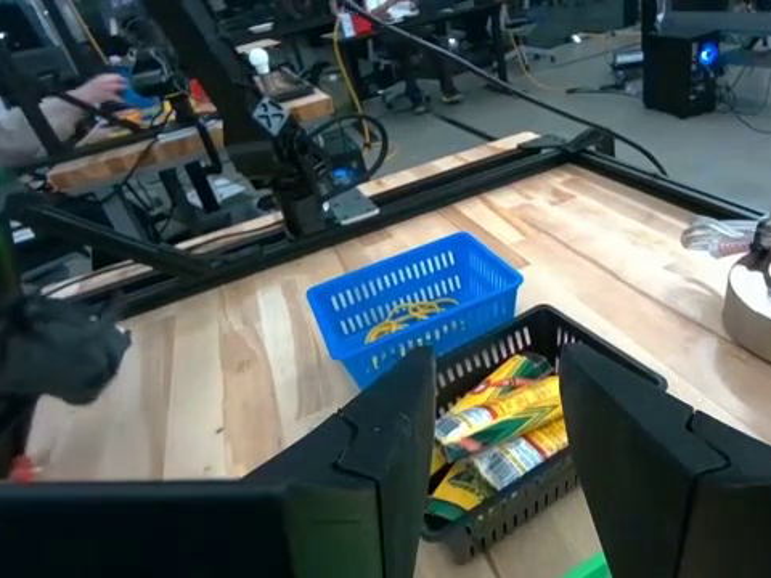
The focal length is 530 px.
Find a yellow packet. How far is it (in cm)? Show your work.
Location: (463, 490)
Edge pixels: (434, 515), (477, 474)
Size in pixels = sqrt((477 - 434)^2 + (515 - 474)^2) = 59 px
True size ≈ 3.2 cm
Depth = focal length * true size / size in pixels = 530 * 3.2 / 59 = 28.7 cm
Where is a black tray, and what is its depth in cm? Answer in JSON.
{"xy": [542, 331], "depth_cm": 36.7}
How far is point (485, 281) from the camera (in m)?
0.46
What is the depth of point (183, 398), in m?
0.44
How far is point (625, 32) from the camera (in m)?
5.08
